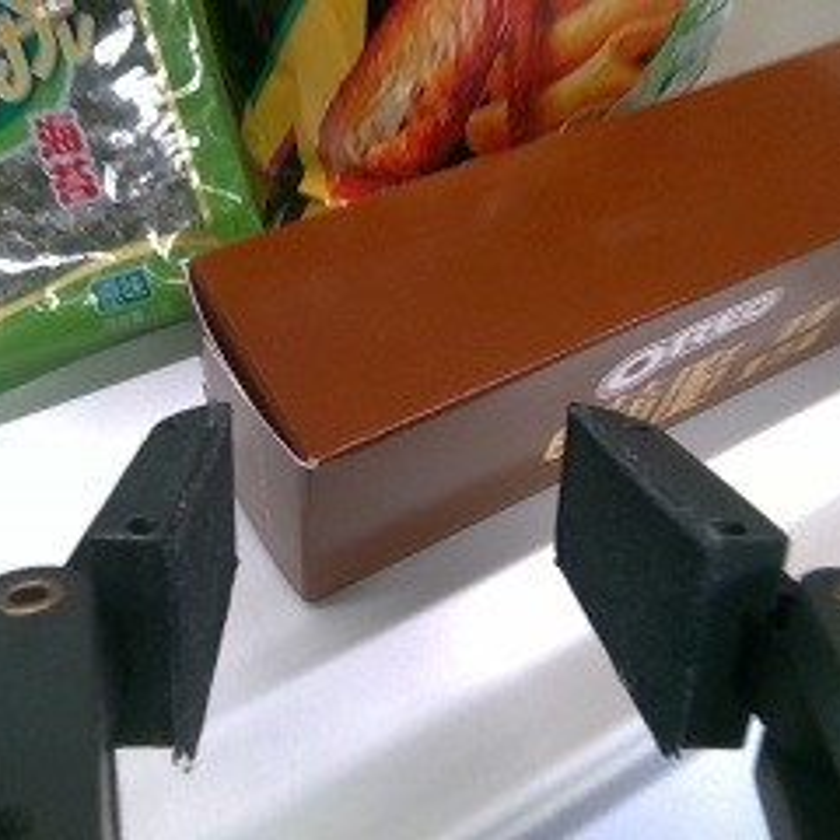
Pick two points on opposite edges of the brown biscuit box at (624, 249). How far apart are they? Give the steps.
Physical size: about 6.7 cm
Edges: (568, 134), (702, 407)
Size in pixels = sqrt((702 - 568)^2 + (407 - 134)^2) = 304 px
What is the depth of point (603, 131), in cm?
15.1
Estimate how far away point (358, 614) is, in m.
0.15
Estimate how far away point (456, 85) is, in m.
0.15
